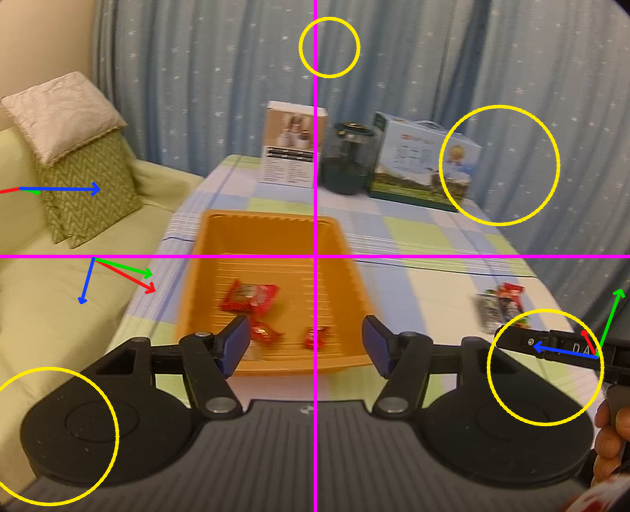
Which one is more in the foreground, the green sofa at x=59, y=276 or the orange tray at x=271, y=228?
The orange tray

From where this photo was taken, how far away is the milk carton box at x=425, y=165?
67.6 centimeters

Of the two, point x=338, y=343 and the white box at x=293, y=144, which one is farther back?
The white box at x=293, y=144

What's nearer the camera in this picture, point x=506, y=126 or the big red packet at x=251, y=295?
The big red packet at x=251, y=295

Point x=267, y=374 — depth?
30.2 centimeters

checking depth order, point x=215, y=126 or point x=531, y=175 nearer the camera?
Point x=531, y=175

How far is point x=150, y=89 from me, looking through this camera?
104.6 centimeters

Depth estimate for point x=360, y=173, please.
68.9 centimeters

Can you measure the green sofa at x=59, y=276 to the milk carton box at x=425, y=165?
116.5 centimeters

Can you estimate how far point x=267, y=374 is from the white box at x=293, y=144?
51.1 centimeters

